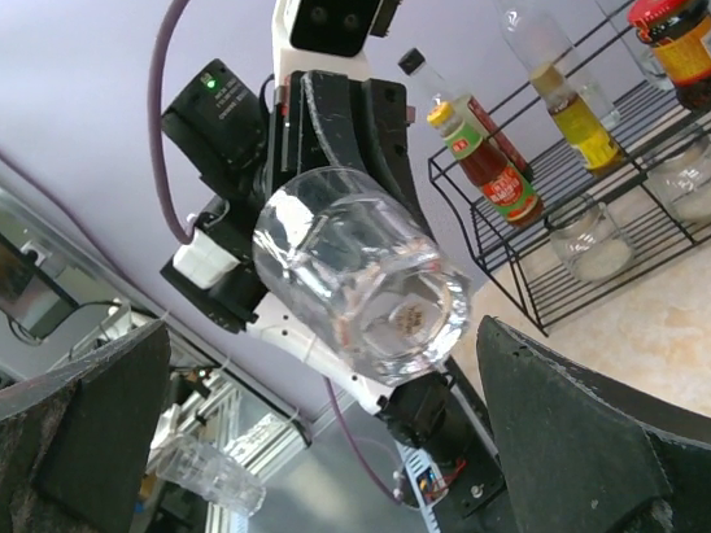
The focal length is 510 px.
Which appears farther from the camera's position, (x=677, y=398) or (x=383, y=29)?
(x=677, y=398)

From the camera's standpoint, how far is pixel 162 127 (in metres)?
0.308

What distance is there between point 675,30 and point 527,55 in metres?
0.166

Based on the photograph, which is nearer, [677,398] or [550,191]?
[677,398]

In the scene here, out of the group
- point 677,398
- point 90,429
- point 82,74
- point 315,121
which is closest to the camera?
point 90,429

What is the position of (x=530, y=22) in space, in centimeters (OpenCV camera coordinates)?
(21.2, -29.7, 61.7)

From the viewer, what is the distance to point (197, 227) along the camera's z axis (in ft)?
1.305

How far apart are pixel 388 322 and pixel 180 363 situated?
0.818 metres

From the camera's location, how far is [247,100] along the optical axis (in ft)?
1.034

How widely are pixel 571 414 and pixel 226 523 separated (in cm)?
103.3

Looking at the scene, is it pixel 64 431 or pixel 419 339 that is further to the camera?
pixel 419 339

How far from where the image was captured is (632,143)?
644 millimetres

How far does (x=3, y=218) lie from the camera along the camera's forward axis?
757 mm

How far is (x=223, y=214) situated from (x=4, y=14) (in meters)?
0.578

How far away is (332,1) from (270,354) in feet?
2.486

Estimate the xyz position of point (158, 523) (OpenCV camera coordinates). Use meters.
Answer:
(-0.979, 1.280, 2.495)

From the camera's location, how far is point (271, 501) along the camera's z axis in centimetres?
92.7

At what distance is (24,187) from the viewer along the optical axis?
76.3cm

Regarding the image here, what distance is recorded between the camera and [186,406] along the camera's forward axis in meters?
1.434

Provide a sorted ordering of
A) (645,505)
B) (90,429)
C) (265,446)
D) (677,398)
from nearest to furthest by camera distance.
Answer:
(645,505) < (90,429) < (677,398) < (265,446)

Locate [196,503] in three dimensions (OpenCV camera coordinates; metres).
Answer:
(-0.822, 1.227, 2.599)

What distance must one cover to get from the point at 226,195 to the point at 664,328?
522 mm

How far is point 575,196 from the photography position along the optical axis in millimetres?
604
